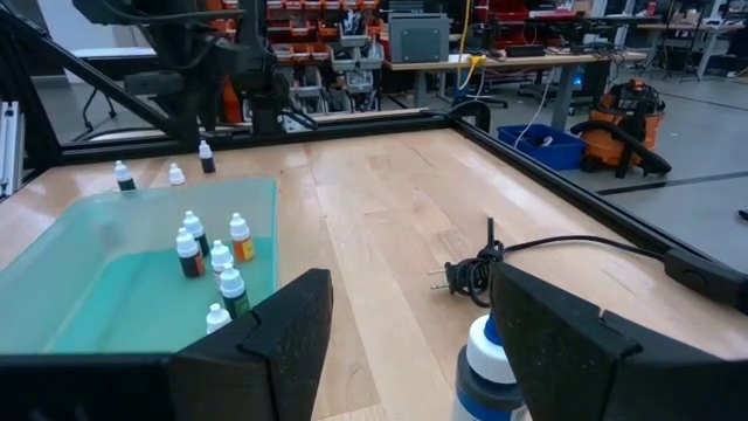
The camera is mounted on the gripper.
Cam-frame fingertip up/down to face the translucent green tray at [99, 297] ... down
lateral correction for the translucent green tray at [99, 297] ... left
